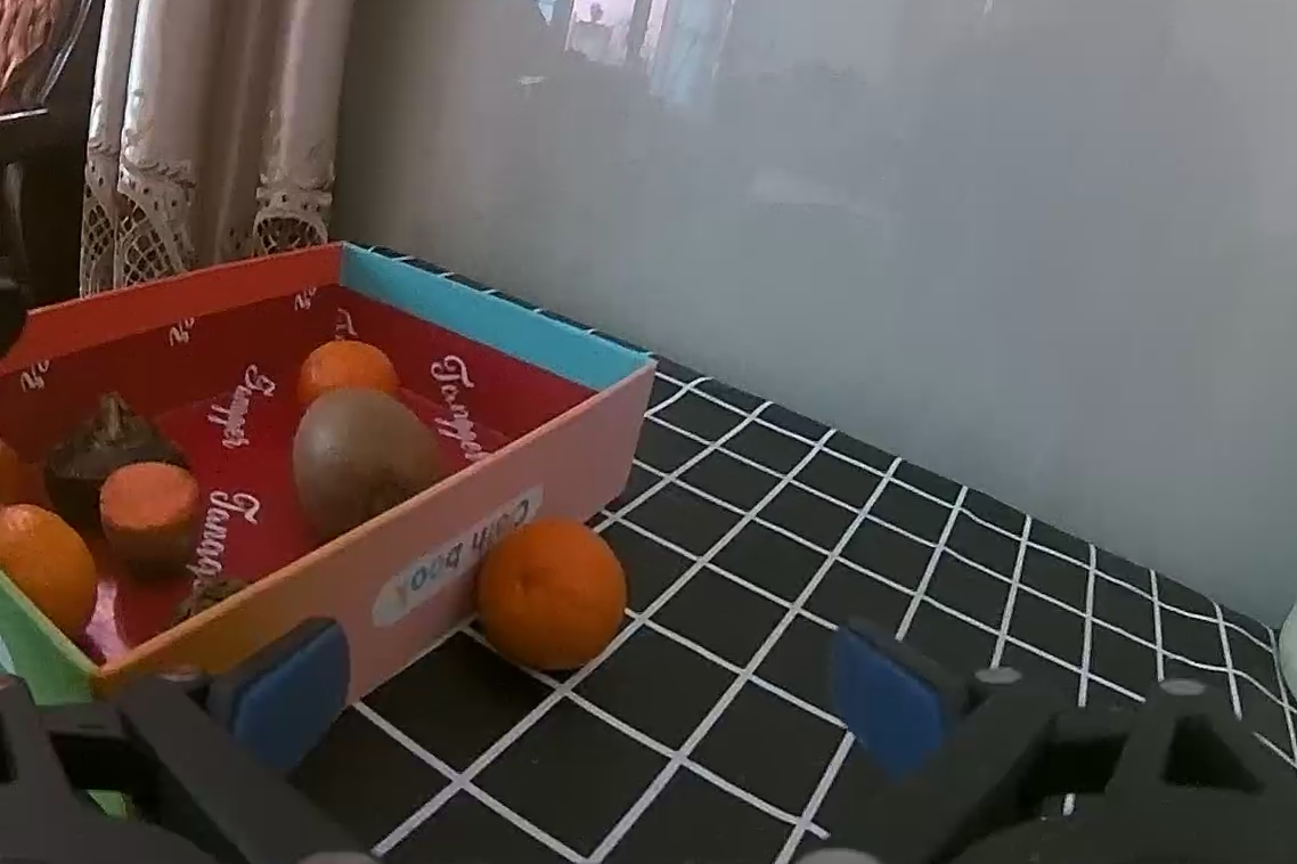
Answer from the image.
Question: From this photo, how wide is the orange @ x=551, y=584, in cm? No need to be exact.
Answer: 4 cm.

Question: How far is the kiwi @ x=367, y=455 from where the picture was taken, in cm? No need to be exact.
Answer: 25 cm.

